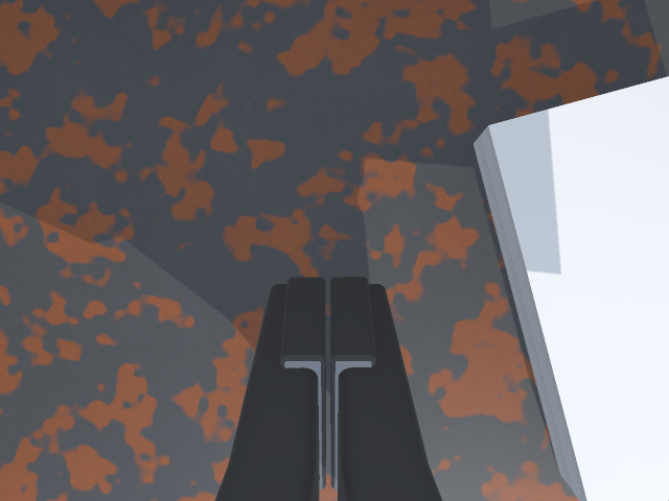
The estimated depth of the block at [592, 279] from the camera is 8.1 centimetres.
From the viewpoint of this photo, the point at [594, 187] is 8.1 centimetres away.
The block at [592, 279] lies at a distance from the point at [78, 233] of about 7.9 centimetres.
Seen from the camera, the point at [78, 233] lies at a depth of 10.4 centimetres.
The z-distance from the camera to the point at [68, 163] is 10.4 centimetres.
In camera coordinates, the point at [82, 88] has a depth of 10.3 centimetres.
Of the two, the point at [276, 404] and the point at [388, 48], the one nearest the camera is the point at [276, 404].
The point at [0, 147] has a depth from the camera of 10.5 centimetres.
